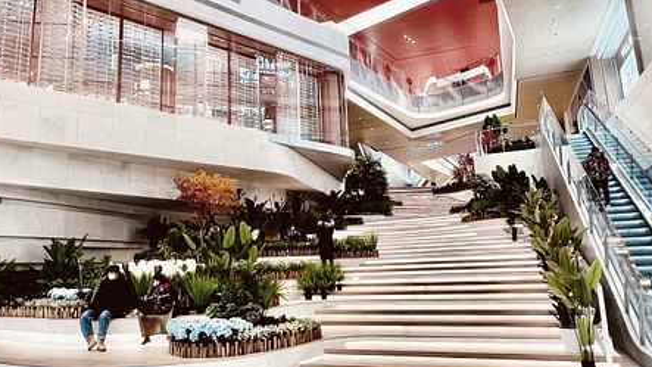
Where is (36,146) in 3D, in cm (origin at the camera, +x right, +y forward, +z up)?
(-570, 957, 72)

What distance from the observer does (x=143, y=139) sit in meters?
10.8

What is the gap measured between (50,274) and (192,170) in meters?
4.31

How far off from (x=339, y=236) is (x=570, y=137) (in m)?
8.10

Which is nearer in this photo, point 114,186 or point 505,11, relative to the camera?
point 114,186

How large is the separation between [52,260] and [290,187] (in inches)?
297

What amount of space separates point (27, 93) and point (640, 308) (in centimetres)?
1052

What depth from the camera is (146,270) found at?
788cm

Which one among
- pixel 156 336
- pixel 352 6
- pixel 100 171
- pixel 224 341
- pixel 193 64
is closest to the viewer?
pixel 224 341

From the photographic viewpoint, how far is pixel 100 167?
1069 cm

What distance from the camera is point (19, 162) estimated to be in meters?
9.39

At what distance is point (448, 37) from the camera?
76.8 ft

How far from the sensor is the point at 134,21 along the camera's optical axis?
1176 cm

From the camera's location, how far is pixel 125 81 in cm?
1105

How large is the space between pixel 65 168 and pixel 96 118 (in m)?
1.21

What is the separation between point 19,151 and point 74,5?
3498 mm

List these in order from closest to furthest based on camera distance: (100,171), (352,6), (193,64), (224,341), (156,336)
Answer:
(224,341) < (156,336) < (100,171) < (193,64) < (352,6)

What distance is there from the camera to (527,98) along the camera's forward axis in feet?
70.6

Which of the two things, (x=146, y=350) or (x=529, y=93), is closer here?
(x=146, y=350)

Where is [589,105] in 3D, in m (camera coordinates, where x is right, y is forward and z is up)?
(7.77, 14.65, 2.31)

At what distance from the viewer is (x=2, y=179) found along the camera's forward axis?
9.12m

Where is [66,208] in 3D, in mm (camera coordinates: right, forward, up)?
(-5698, 10748, -547)

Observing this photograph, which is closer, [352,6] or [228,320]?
[228,320]
